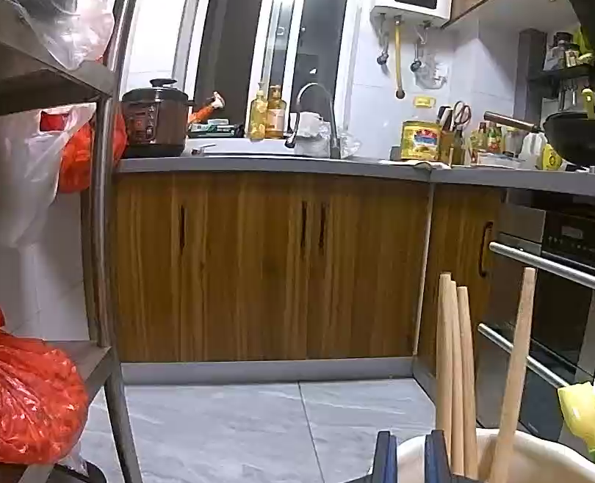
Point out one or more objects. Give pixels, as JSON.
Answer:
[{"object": "steel shelf rack", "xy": [111, 224]}, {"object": "oven", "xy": [581, 297]}]

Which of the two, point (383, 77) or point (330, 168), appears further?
point (383, 77)

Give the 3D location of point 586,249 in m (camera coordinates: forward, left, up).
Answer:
(0.714, -0.525, 0.004)

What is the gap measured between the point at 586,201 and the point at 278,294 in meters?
1.025

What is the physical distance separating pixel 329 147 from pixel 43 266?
4.022ft

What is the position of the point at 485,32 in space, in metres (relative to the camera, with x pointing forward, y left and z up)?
(1.749, -0.758, 0.975)

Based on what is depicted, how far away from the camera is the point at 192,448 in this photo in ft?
3.799

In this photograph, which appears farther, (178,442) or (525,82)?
(525,82)

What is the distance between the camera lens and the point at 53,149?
0.743m

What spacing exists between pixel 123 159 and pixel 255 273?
59.0 cm

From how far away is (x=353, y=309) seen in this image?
61.06 inches

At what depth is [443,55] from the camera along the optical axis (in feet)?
6.445

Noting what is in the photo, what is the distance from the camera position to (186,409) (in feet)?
4.506

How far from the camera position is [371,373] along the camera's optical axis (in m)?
1.590

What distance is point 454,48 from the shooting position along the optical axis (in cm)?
195.9

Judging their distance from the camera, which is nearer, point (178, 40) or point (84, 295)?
point (84, 295)

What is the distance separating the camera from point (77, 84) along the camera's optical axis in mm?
530

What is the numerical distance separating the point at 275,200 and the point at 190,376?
0.670m
